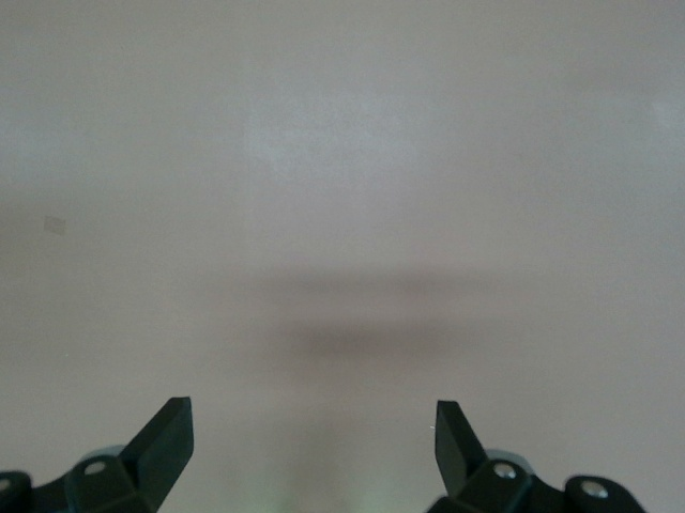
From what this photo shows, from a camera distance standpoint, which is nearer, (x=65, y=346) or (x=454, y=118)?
(x=454, y=118)

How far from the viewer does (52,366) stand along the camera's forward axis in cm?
61.7

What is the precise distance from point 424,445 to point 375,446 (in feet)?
0.249

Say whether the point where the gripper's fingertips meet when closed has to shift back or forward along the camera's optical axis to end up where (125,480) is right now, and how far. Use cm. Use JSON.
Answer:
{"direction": "back", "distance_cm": 5.6}

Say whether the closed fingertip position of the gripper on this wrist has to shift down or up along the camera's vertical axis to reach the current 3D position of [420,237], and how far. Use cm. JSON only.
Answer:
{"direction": "up", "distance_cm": 8.8}

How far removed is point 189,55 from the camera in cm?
54.6

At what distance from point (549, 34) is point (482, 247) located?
0.961 ft

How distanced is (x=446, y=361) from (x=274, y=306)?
26.7 cm

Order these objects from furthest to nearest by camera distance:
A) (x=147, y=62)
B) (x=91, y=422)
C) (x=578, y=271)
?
(x=91, y=422) > (x=578, y=271) > (x=147, y=62)

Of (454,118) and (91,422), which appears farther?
(91,422)

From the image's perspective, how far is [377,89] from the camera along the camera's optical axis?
21.74 inches

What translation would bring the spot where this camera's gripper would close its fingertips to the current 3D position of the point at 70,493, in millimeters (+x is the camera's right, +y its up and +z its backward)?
(-56, 3, 65)

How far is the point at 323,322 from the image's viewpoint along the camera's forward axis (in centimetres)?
60.4

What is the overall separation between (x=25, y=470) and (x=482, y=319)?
743 mm

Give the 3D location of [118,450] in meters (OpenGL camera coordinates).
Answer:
(-0.354, -0.301, -0.640)

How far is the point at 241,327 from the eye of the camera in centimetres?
60.6

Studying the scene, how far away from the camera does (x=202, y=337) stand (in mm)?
609

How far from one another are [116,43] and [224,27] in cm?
14.6

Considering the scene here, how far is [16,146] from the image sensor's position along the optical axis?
1.859ft

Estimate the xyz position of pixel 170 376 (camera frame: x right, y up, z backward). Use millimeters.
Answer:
(-262, -178, -619)

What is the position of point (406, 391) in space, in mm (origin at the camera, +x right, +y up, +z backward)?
(92, -201, -621)

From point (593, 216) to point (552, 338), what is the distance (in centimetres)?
18.4

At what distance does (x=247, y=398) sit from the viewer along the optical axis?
2.047ft

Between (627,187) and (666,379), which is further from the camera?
(666,379)

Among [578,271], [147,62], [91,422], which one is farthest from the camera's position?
[91,422]

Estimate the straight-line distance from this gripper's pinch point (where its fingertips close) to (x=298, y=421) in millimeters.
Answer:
507

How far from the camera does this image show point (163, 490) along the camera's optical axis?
12.4 cm
